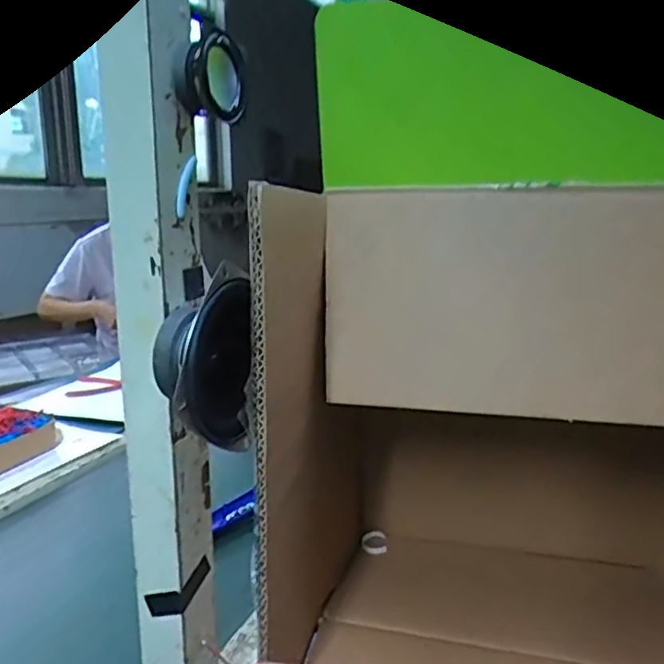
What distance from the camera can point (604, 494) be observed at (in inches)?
22.51

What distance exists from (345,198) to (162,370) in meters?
0.23

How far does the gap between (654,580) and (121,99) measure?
0.67 m

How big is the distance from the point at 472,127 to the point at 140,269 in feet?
0.76

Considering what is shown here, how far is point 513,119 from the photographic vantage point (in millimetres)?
341

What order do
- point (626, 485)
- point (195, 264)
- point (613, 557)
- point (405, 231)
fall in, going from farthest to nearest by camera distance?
1. point (613, 557)
2. point (626, 485)
3. point (405, 231)
4. point (195, 264)

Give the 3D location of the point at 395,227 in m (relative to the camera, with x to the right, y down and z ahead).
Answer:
(0.051, -0.084, 0.499)

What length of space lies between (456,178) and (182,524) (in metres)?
0.32

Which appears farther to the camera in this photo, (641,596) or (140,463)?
(641,596)

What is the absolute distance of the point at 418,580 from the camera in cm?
69.7

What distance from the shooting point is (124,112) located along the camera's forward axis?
1.205ft

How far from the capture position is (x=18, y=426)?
0.95 m

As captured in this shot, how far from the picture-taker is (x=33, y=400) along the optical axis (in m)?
1.28

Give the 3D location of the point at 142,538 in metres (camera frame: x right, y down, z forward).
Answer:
(-0.133, 0.144, 0.435)

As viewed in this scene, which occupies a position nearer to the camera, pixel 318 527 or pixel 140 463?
pixel 140 463

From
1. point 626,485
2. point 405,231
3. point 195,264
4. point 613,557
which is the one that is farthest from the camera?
point 613,557

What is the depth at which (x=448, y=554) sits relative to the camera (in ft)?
2.35

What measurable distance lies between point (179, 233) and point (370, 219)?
6.90 inches

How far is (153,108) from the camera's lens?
0.36 m

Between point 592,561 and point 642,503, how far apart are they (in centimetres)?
13.8

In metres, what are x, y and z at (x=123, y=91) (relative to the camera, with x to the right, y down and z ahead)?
(-0.122, -0.141, 0.365)

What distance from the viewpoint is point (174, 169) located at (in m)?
0.38

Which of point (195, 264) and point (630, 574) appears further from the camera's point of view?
point (630, 574)
